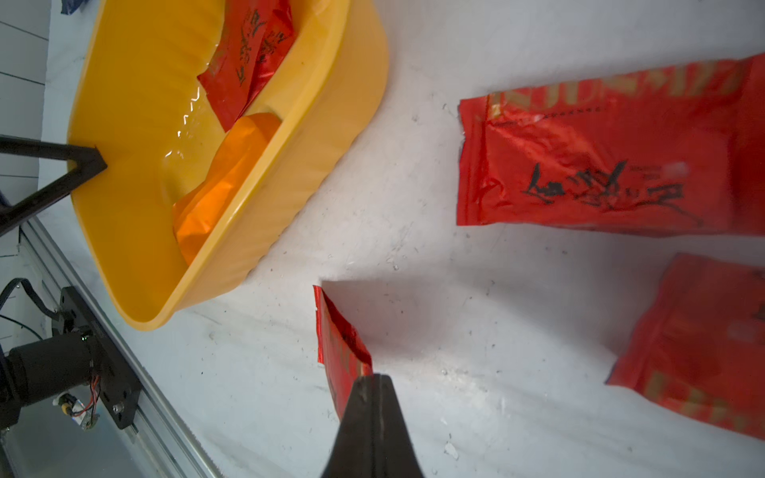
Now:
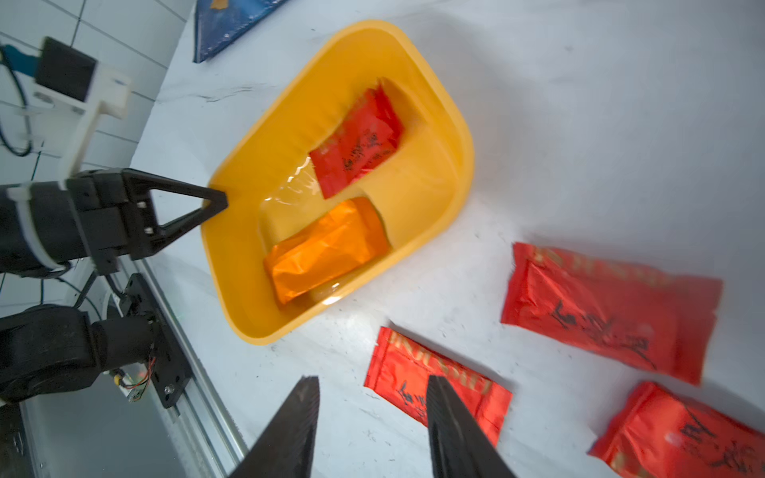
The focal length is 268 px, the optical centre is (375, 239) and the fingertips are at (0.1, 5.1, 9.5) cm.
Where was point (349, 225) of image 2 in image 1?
[250, 151]
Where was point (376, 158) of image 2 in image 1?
[270, 51]
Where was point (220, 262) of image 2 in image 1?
[105, 240]
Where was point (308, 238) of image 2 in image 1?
[205, 183]
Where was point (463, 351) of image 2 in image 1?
[421, 283]
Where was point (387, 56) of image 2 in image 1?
out of view
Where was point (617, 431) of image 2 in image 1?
[647, 341]
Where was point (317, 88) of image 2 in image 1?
out of view
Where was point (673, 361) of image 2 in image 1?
[730, 205]
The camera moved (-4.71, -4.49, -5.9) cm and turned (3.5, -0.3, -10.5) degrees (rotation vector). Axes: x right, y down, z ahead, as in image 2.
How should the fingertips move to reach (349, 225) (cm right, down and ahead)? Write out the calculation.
Match in image 1: (250, 151)
Lens distortion: small
Without the rotation = (250, 151) rotated by (-3.5, 0.3, 10.5) degrees = (270, 148)
Parallax in x = 270 − 349 = -79 px
Pixels from centre = 270 − 375 = -105 px
Depth = (focal length × move right − pixels from centre × move ahead) ÷ parallax = (268 × (-4.71) − (-105) × (-5.9)) ÷ (-79) = (-1262.28 − 619.5) ÷ (-79) = -1881.78 ÷ (-79) = 23.8 cm
Right of the camera = (x − centre x) × depth ÷ focal length = (349 − 375) × 23.8 ÷ 268 = -2.3 cm
Down from the camera = (y − centre y) × depth ÷ focal length = (225 − 239) × 23.8 ÷ 268 = -1.2 cm
Offset = (right, down, depth) − fingertips = (-2.3, -1.2, 23.8) − (0.1, 5.1, 9.5) = (-2.4, -6.3, 14.3) cm
Between the fingers? no
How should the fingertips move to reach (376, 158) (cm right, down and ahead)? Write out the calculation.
Match in image 1: (270, 51)
Lens distortion: small
Without the rotation = (270, 51) rotated by (-3.5, 0.3, 10.5) degrees = (309, 60)
Parallax in y = 60 − 158 = -98 px
Pixels from centre = 60 − 239 = -179 px
Depth = (focal length × move down − pixels from centre × move ahead) ÷ parallax = (268 × (-4.49) − (-179) × (-5.9)) ÷ (-98) = (-1203.32 − 1056.1) ÷ (-98) = -2259.42 ÷ (-98) = 23.1 cm
Right of the camera ≈ 0.1 cm
Down from the camera ≈ -6.5 cm
Offset = (right, down, depth) − fingertips = (0.1, -6.5, 23.1) − (0.1, 5.1, 9.5) = (0.0, -11.6, 13.6) cm
Between the fingers? no
